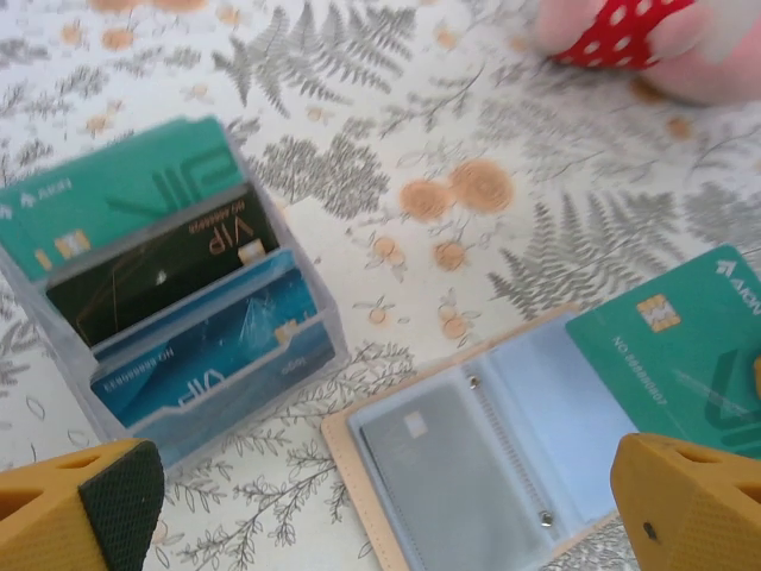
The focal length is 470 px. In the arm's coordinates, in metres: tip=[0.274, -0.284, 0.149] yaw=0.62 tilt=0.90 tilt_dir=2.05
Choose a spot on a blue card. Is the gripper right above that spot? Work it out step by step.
Blue card: at (202, 363)
Spot straight below the gripper: (335, 488)
Offset right in the picture ≈ -0.059 m
Offset up in the picture ≈ 0.046 m
Picture right, in the arm's axes = (cos(yaw), sin(yaw)) = (cos(0.62), sin(0.62)) = (0.814, 0.581)
Picture up, in the arm's axes = (-sin(yaw), cos(yaw)) = (-0.581, 0.814)
Move = offset right * picture right + offset up * picture up = -0.059 * (0.814, 0.581) + 0.046 * (-0.581, 0.814) = (-0.075, 0.003) m
New position = tip + move = (0.274, -0.284) + (-0.075, 0.003) = (0.199, -0.281) m
Length of the move = sqrt((-0.075)^2 + 0.003^2) = 0.075 m
Lined up (within 0.02 m)? 0.075 >= 0.02, so no
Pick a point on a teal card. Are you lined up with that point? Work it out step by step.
Teal card: at (672, 351)
Spot straight below the gripper: (335, 488)
Offset right in the picture ≈ 0.095 m
Offset up in the picture ≈ 0.034 m
Picture right, in the arm's axes = (cos(yaw), sin(yaw)) = (cos(0.62), sin(0.62)) = (0.814, 0.581)
Picture up, in the arm's axes = (-sin(yaw), cos(yaw)) = (-0.581, 0.814)
Move = offset right * picture right + offset up * picture up = 0.095 * (0.814, 0.581) + 0.034 * (-0.581, 0.814) = (0.058, 0.083) m
New position = tip + move = (0.274, -0.284) + (0.058, 0.083) = (0.332, -0.201) m
Length of the move = sqrt(0.058^2 + 0.083^2) = 0.101 m
Lined up (within 0.02 m)? 0.101 >= 0.02, so no
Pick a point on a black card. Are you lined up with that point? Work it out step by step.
Black card: at (167, 274)
Spot straight below the gripper: (335, 488)
Offset right in the picture ≈ -0.076 m
Offset up in the picture ≈ 0.079 m
Picture right, in the arm's axes = (cos(yaw), sin(yaw)) = (cos(0.62), sin(0.62)) = (0.814, 0.581)
Picture up, in the arm's axes = (-sin(yaw), cos(yaw)) = (-0.581, 0.814)
Move = offset right * picture right + offset up * picture up = -0.076 * (0.814, 0.581) + 0.079 * (-0.581, 0.814) = (-0.108, 0.020) m
New position = tip + move = (0.274, -0.284) + (-0.108, 0.020) = (0.166, -0.264) m
Length of the move = sqrt((-0.108)^2 + 0.020^2) = 0.110 m
Lined up (within 0.02 m)? 0.110 >= 0.02, so no
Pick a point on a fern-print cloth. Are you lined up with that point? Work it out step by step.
Fern-print cloth: at (357, 71)
Spot straight below the gripper: (335, 488)
Offset right in the picture ≈ 0.006 m
Offset up in the picture ≈ 0.262 m
Picture right, in the arm's axes = (cos(yaw), sin(yaw)) = (cos(0.62), sin(0.62)) = (0.814, 0.581)
Picture up, in the arm's axes = (-sin(yaw), cos(yaw)) = (-0.581, 0.814)
Move = offset right * picture right + offset up * picture up = 0.006 * (0.814, 0.581) + 0.262 * (-0.581, 0.814) = (-0.147, 0.217) m
New position = tip + move = (0.274, -0.284) + (-0.147, 0.217) = (0.127, -0.067) m
Length of the move = sqrt((-0.147)^2 + 0.217^2) = 0.262 m
Lined up (within 0.02 m)? 0.262 >= 0.02, so no
